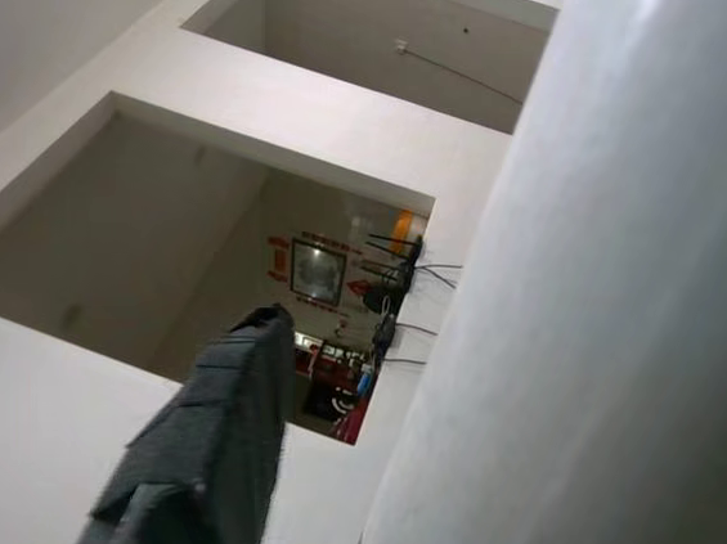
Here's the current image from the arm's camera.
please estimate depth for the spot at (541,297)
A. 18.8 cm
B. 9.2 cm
B
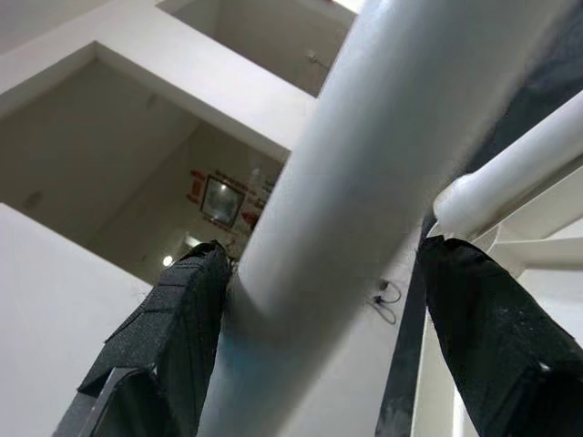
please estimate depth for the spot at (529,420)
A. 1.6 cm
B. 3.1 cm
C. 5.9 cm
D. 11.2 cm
C
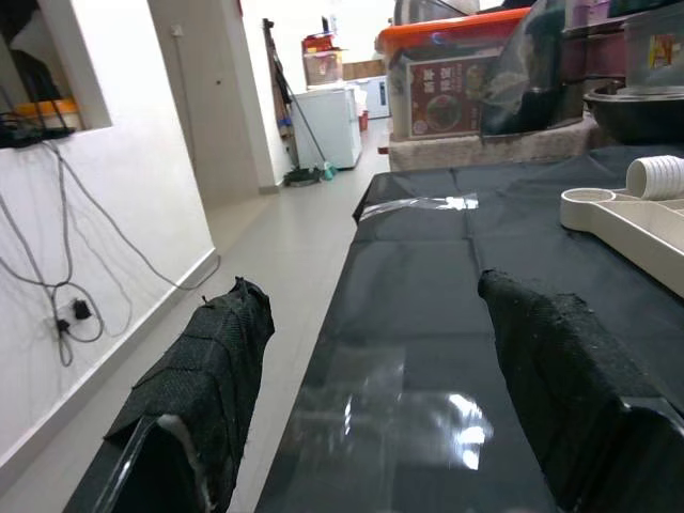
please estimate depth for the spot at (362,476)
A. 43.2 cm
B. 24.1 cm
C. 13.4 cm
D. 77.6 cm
B
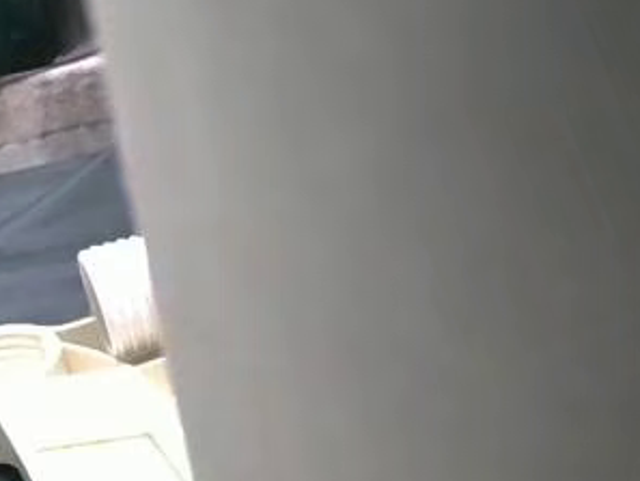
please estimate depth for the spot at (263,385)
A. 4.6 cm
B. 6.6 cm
A
